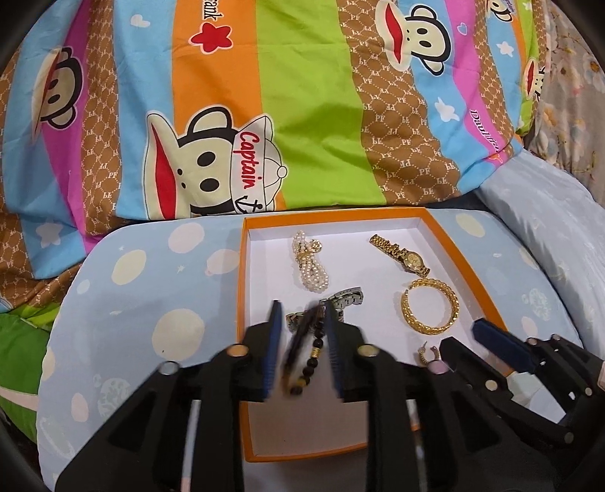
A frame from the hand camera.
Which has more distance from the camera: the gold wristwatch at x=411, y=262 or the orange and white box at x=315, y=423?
The gold wristwatch.

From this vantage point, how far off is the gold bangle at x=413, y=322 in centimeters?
17.0 cm.

